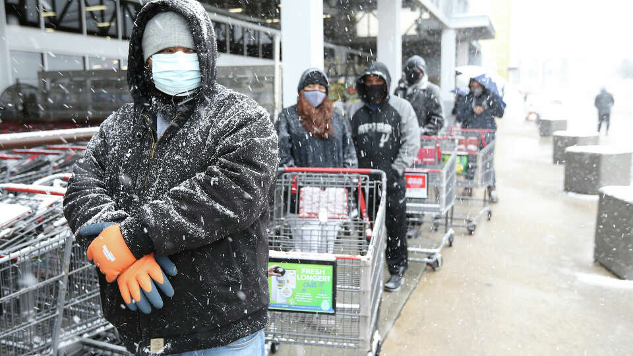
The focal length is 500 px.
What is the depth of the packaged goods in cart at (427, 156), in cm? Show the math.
Endpoints: (415, 158), (437, 158)
Physical size ~ 29.0 cm
Size in pixels = 437 - 415 = 22 px
Distance from the camera = focal length * physical size / size in pixels = 500 * 29.0 / 22 = 659.1 cm
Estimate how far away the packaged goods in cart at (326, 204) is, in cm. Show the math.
Endpoints: (298, 204), (348, 204)
Physical size ~ 34.4 cm
Size in pixels = 348 - 298 = 50 px
Distance from the camera = focal length * physical size / size in pixels = 500 * 34.4 / 50 = 344.0 cm
